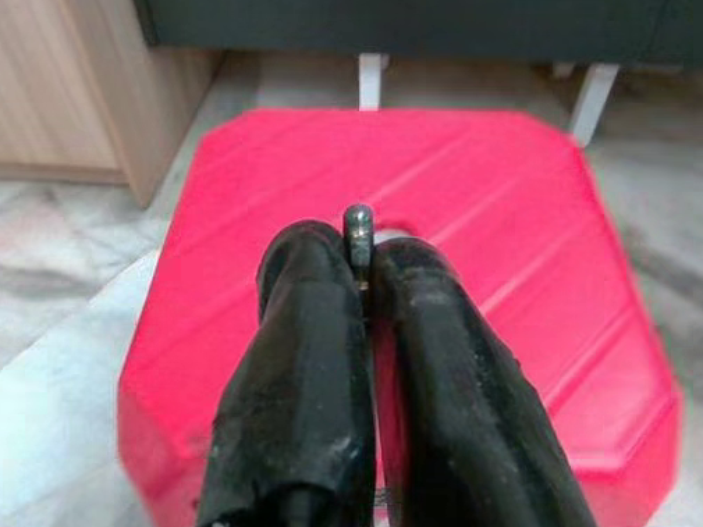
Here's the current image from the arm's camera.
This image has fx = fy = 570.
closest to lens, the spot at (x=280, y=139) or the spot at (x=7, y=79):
The spot at (x=280, y=139).
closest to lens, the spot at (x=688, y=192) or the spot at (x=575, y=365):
The spot at (x=575, y=365).
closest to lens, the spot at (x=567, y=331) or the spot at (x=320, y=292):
The spot at (x=320, y=292).
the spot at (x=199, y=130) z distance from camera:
112.4 centimetres.
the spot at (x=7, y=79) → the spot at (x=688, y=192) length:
111.9 centimetres.
